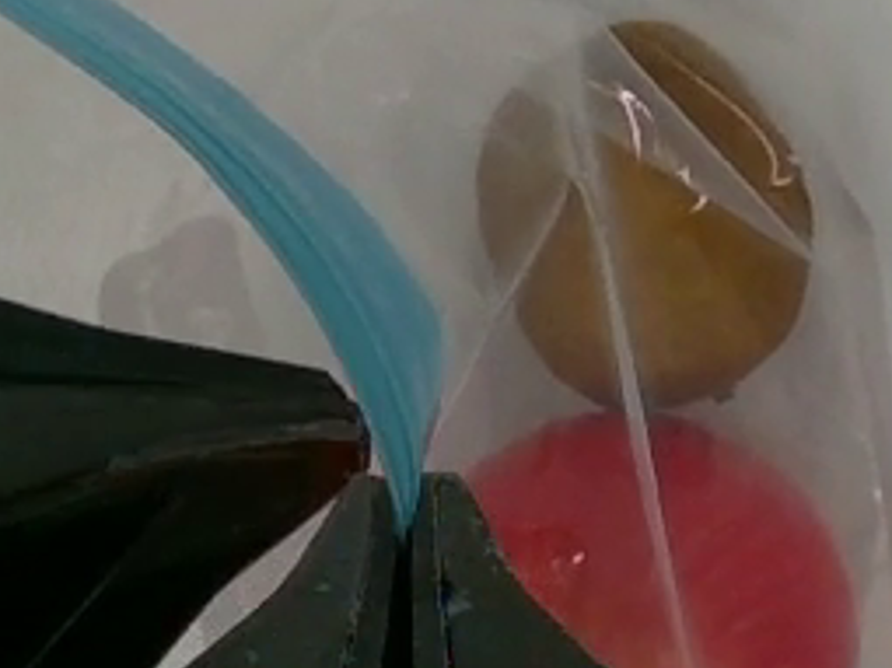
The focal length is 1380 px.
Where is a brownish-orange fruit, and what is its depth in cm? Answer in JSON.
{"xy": [606, 204], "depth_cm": 28.6}
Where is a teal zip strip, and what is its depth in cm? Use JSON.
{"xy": [71, 22], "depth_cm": 32.1}
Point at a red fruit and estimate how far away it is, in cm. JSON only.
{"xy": [764, 617], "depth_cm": 27.4}
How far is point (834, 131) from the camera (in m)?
0.281
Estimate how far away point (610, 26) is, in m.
0.291
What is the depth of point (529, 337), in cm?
29.1
